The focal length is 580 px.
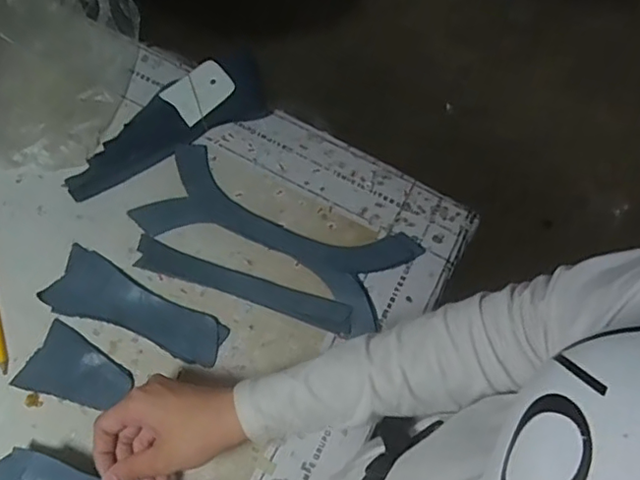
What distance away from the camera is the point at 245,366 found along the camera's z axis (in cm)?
48.9

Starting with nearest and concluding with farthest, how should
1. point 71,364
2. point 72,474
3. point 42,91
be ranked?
point 72,474
point 71,364
point 42,91

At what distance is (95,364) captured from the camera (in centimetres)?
47.0

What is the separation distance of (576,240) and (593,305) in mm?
1442

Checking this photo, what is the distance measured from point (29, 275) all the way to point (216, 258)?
16.5cm

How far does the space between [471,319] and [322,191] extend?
0.223 meters

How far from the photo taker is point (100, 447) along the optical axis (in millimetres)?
414

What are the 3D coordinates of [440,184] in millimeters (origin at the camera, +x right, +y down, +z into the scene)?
(361, -166, 1757)

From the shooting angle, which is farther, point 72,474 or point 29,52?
point 29,52

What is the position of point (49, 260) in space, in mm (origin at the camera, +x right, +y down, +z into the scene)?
(-244, 18, 506)

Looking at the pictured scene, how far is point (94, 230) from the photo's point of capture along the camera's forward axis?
525mm

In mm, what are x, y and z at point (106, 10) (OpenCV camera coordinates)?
(-227, -244, 600)

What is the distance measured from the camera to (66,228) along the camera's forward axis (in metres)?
0.522

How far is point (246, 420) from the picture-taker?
1.287 feet

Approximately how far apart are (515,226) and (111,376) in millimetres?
1395

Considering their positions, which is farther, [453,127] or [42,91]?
[453,127]

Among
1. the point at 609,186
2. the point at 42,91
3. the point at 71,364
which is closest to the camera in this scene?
the point at 71,364

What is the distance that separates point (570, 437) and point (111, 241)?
1.408 feet

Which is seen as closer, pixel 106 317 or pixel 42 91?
pixel 106 317

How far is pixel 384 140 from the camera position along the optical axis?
1.780 metres

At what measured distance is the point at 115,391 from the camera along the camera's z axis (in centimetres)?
46.1

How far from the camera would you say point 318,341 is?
1.658 feet

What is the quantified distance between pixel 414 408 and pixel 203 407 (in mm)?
145
